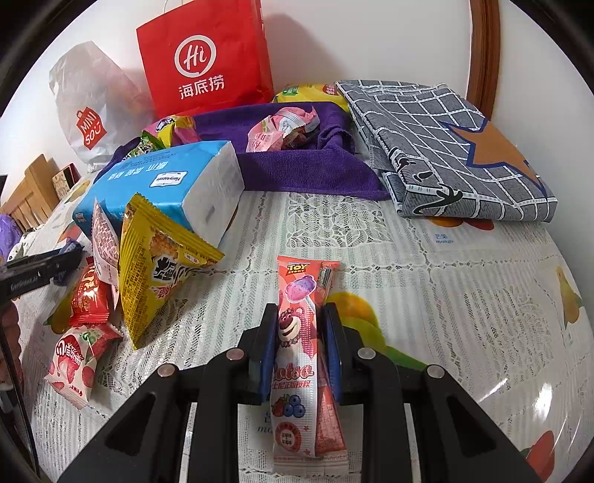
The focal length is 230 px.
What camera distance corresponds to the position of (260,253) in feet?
0.514

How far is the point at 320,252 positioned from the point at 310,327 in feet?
0.219

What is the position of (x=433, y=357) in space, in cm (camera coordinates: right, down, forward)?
(7.2, 5.8, 10.1)

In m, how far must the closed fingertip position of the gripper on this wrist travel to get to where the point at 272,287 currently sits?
0.026

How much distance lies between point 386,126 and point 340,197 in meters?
0.092

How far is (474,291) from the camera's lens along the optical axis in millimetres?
124

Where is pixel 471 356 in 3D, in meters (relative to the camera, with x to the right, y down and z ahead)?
(0.099, 0.061, 0.096)

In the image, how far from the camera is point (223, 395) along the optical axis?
0.056 m

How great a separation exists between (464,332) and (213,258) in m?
0.167

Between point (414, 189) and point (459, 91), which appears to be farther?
point (459, 91)

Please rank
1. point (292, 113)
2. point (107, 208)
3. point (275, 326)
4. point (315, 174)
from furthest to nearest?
point (292, 113) > point (315, 174) > point (107, 208) > point (275, 326)

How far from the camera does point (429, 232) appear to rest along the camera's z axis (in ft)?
0.528

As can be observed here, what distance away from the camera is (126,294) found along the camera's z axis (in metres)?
0.102

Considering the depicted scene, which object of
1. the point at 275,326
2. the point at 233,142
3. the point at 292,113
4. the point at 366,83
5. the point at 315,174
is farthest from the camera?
the point at 366,83

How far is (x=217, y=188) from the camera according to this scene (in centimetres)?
15.4

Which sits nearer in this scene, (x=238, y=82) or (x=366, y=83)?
(x=238, y=82)

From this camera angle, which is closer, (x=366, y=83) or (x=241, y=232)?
(x=241, y=232)

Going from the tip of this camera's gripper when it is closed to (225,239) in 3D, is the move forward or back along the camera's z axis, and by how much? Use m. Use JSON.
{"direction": "forward", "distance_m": 0.039}

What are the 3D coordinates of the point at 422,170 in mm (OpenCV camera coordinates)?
(95, -65, 155)

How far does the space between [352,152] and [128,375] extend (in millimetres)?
265

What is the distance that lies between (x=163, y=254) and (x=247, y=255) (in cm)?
6.0

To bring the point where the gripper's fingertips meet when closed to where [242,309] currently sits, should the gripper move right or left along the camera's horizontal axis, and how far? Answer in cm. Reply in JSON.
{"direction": "left", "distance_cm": 3.6}

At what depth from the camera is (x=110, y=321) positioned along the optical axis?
12.1 centimetres

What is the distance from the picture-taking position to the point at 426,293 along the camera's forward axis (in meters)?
0.128

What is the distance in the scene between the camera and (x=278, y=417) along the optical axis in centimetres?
7.8

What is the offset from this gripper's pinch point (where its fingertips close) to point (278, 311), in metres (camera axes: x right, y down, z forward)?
(-0.012, -0.008, -0.021)

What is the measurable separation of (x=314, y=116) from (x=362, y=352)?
0.235m
